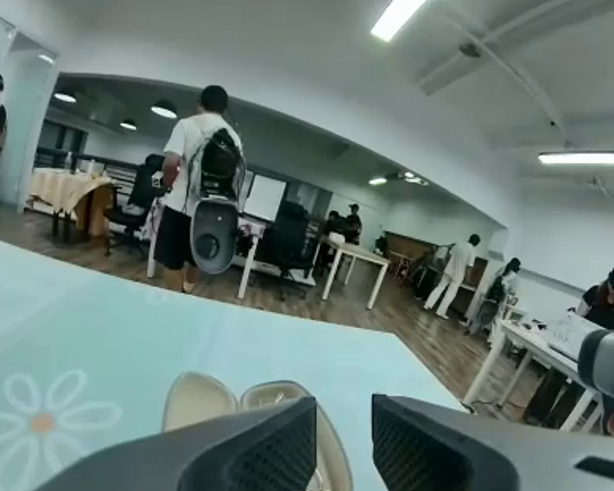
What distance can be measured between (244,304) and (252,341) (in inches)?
73.50

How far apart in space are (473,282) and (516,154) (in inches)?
110.68

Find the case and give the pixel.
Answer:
(208, 399)

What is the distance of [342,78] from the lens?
118.88 inches

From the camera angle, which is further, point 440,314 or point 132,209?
point 440,314

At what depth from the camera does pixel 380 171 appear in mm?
5149

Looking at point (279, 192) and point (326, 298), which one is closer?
point (279, 192)

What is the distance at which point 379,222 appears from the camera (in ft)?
17.891

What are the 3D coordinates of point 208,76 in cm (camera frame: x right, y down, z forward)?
(-131.1, -220.6, 280.6)

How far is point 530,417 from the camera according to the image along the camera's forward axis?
1.209 meters

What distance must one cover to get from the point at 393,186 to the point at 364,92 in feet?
8.182

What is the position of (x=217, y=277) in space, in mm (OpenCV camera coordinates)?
(-1001, 344, 2614)

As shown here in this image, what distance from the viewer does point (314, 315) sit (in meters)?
2.404

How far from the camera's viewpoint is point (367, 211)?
545.4 cm

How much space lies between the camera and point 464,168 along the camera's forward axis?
11.487ft

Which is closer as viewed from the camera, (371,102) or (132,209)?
(132,209)

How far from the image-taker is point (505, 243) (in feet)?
12.586

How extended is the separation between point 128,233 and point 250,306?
5.754ft
